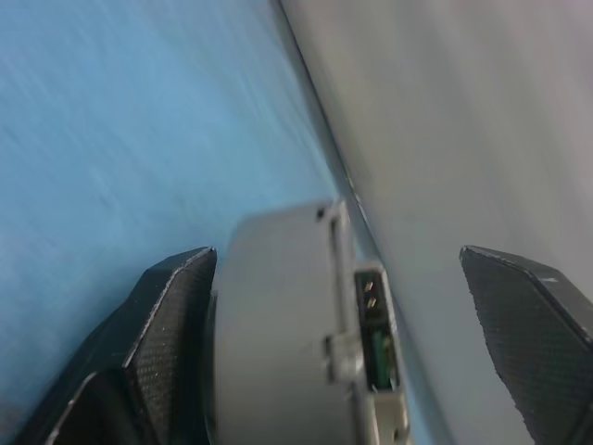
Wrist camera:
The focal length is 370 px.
Q1. Which has the lower depth value, pixel (215, 187) or pixel (482, 312)?
A1. pixel (482, 312)

Q2. Which has the lower depth value, pixel (68, 29) or pixel (62, 246)?
A2. pixel (62, 246)

Q3. From the camera, how far is pixel (95, 238)? Roughly is fine. Say it as you would aloud.
A3. ninety millimetres

